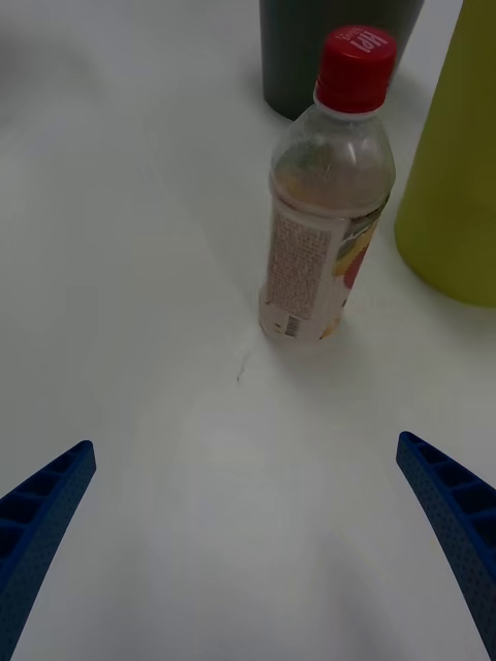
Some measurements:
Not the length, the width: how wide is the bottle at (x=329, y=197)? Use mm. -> Approx. 63 mm
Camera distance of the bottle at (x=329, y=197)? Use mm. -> Approx. 199 mm
